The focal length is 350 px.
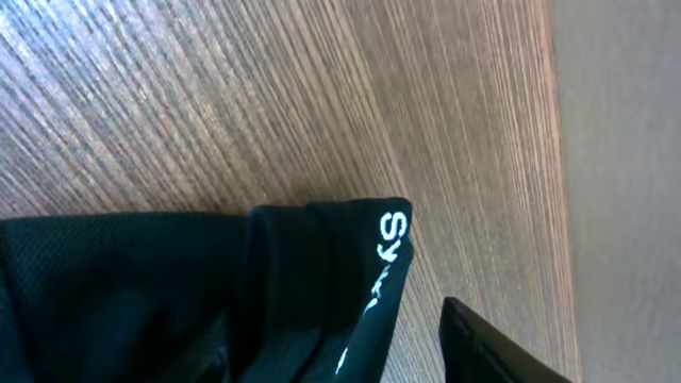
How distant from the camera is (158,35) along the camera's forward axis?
8.1 centimetres

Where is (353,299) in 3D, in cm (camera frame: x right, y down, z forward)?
(0.3, 2.9, 9.5)

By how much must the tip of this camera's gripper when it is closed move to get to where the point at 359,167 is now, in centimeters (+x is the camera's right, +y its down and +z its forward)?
(0.7, -4.2, 2.2)

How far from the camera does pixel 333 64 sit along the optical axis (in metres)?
0.10

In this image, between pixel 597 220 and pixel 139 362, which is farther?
pixel 597 220

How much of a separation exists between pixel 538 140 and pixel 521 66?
0.126ft

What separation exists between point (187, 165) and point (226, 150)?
11 mm

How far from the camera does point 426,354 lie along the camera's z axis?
0.15m

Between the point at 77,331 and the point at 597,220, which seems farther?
the point at 597,220

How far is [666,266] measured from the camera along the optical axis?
0.535 feet

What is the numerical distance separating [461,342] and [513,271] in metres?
0.12

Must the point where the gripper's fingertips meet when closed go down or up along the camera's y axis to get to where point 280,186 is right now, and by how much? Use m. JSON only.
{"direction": "up", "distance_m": 0.035}

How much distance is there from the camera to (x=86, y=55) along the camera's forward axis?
0.07 metres

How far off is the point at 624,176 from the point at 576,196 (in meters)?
0.03

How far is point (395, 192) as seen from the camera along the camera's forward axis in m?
0.13

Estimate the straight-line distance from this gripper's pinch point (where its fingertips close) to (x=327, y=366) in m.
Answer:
0.02

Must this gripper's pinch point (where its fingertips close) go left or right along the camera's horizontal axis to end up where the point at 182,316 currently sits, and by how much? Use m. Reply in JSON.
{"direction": "left", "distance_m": 0.038}

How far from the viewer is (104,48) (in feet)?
0.25

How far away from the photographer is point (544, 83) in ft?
0.52

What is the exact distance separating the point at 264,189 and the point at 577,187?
167mm

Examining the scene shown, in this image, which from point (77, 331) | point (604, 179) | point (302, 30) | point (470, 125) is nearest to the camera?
point (77, 331)

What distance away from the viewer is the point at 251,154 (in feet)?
0.32

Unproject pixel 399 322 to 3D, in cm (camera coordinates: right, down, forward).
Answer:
(2.4, 5.3, 14.1)

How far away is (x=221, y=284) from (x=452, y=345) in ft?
0.20

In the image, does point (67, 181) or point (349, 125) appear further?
point (349, 125)

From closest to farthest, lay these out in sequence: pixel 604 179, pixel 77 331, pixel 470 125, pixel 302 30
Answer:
pixel 77 331 → pixel 302 30 → pixel 470 125 → pixel 604 179

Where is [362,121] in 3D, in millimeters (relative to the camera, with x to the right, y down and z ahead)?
(7, -23, 114)
